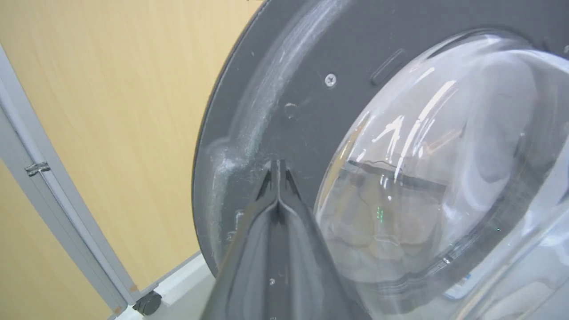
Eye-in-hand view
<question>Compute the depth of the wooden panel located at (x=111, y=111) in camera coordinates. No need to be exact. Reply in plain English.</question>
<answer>The camera is 464mm from the wooden panel located at (x=111, y=111).</answer>
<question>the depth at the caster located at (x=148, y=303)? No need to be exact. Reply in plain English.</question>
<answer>Around 621mm.</answer>
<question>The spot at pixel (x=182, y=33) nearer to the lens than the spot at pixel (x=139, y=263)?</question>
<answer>Yes</answer>
